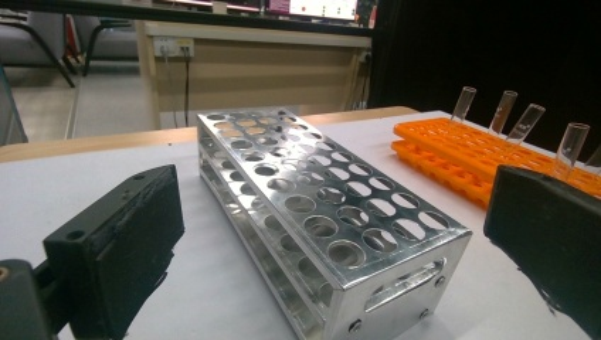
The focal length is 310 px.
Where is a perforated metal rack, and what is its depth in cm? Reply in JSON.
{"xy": [356, 247], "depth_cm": 16.2}
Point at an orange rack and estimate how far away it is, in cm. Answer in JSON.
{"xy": [458, 153], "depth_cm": 36.7}
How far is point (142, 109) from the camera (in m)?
2.52
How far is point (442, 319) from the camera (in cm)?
21.5
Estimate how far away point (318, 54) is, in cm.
179.0
